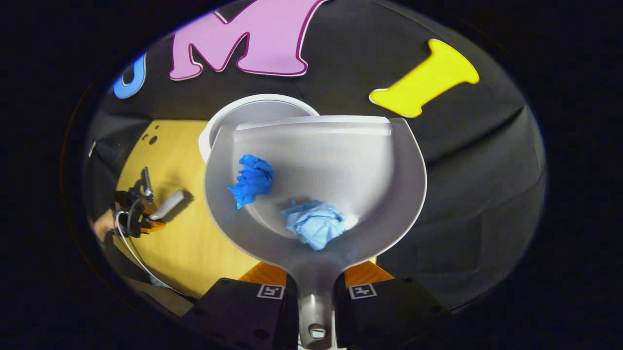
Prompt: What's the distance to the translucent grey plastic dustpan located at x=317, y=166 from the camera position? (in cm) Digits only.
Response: 15.5

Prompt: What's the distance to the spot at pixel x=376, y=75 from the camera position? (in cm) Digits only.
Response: 23.2

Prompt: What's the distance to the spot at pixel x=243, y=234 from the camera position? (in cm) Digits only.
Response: 11.5

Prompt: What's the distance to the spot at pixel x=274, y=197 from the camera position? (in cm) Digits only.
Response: 15.2

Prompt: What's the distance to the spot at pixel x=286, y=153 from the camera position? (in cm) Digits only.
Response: 15.6

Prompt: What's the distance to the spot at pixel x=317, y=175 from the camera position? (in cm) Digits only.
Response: 15.4

